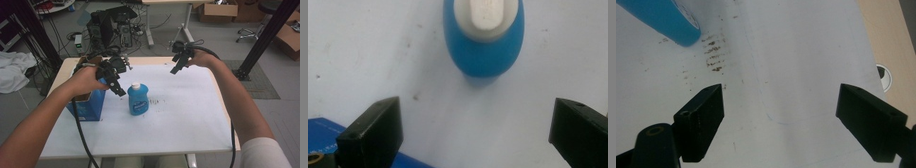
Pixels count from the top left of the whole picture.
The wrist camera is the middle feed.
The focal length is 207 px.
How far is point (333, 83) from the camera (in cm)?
31.1
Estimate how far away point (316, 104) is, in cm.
31.6
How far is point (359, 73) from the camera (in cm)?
30.6
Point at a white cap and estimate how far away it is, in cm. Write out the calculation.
Pixel: (484, 10)
Endpoints: (455, 15), (515, 15)
Size in pixels = 515 − 455 = 60 px
True size ≈ 3.0 cm
Distance from the camera = focal length × true size ÷ size in pixels = 207 × 3.0 ÷ 60 = 10.3 cm
